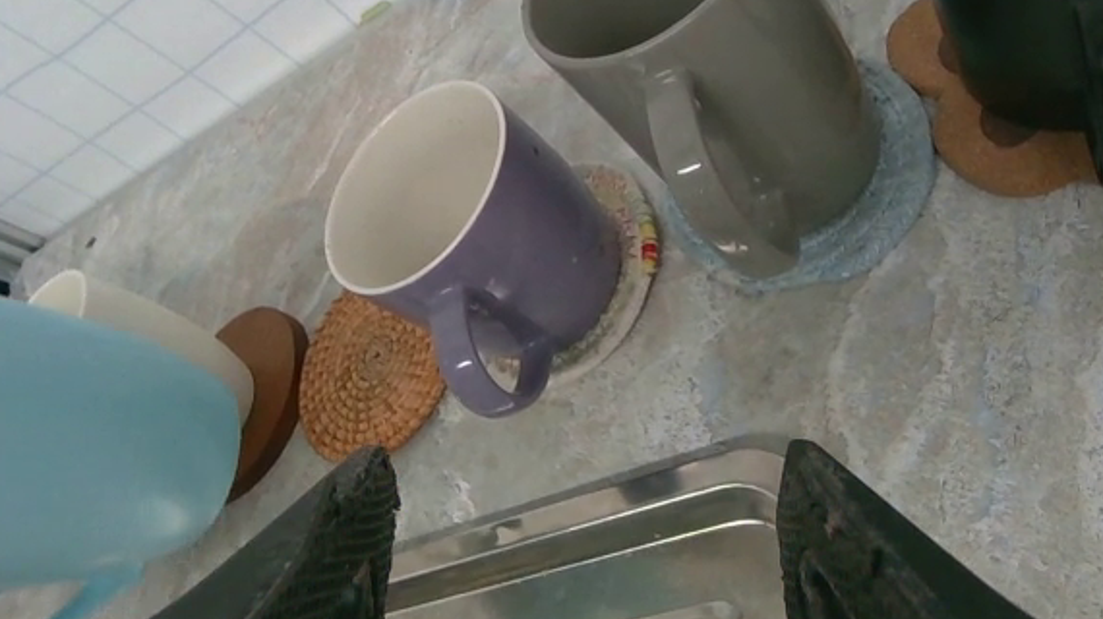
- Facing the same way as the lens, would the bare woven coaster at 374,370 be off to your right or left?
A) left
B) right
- A
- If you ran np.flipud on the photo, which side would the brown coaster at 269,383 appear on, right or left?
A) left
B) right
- A
